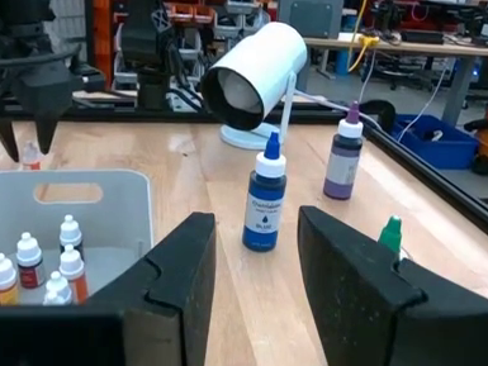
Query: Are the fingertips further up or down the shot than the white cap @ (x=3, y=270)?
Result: In the shot, the fingertips appear further up.
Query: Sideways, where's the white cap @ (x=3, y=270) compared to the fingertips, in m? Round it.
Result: About 0.16 m left, I think.
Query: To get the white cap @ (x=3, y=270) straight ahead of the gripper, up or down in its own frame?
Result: You'd move down.
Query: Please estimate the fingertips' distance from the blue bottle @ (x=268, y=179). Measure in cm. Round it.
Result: The gap is 25 cm.
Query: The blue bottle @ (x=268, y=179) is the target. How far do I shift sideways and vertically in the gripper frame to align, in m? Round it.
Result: You'd move 0.03 m right and 0.09 m down.
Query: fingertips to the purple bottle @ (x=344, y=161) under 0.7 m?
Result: Yes.
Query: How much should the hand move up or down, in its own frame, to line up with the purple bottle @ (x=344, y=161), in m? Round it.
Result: It's 0.12 m down.
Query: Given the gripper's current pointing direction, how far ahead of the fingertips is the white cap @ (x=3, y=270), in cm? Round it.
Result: Something like 14 cm.
